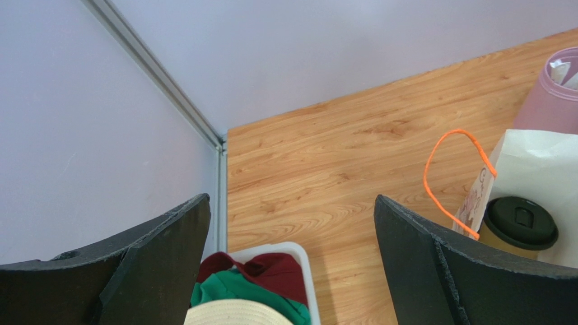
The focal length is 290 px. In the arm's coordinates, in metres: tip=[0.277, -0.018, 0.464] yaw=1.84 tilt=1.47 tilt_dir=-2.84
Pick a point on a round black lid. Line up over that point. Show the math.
Round black lid: pixel (518, 220)
Where the gripper would land: (365, 315)
Offset right in the picture: about 0.233 m
Offset up in the picture: about 0.096 m
Picture right, in the arm's axes = (cos(yaw), sin(yaw)) = (cos(1.84), sin(1.84)) = (-0.266, 0.964)
Picture up, in the arm's axes = (-sin(yaw), cos(yaw)) = (-0.964, -0.266)
Move = offset right * picture right + offset up * picture up = 0.233 * (-0.266, 0.964) + 0.096 * (-0.964, -0.266) = (-0.155, 0.199) m
Target = tip + move = (0.277, -0.018) + (-0.155, 0.199) = (0.122, 0.181) m
Length of the move = sqrt((-0.155)^2 + 0.199^2) = 0.252 m
Already lined up (within 0.02 m)? 0.252 >= 0.02, so no
